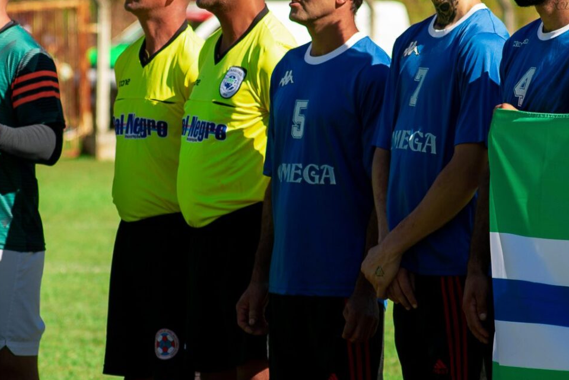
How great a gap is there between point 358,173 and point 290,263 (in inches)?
15.7

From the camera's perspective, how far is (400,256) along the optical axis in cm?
798

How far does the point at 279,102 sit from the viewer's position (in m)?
8.87

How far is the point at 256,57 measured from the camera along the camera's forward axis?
9530 millimetres

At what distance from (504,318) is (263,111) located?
2.32 m

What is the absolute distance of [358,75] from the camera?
8.70 m

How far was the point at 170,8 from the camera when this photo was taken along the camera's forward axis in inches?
404

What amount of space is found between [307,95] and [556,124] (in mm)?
1520

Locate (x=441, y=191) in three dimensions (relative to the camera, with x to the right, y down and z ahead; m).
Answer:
(0.48, 0.00, 7.89)

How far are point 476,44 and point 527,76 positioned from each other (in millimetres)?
285

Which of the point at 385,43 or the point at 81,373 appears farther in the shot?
the point at 385,43

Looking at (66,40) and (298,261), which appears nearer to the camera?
(298,261)

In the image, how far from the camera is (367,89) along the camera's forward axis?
28.5 feet

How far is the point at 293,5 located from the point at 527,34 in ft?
3.68

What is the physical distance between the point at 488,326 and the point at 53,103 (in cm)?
234

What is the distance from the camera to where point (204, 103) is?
9.51m

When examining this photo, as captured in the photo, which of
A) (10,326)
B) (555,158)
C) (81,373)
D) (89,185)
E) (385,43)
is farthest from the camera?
(385,43)

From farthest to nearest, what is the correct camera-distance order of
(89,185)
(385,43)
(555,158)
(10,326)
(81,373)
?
(385,43) → (89,185) → (81,373) → (10,326) → (555,158)

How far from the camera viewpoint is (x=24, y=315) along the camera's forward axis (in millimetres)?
9338

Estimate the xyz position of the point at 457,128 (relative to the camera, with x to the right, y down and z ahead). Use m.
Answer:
(0.53, -0.19, 7.94)

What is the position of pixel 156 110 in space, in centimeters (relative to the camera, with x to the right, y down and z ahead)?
(-50, -31, 1007)

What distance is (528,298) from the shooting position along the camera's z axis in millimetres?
7386
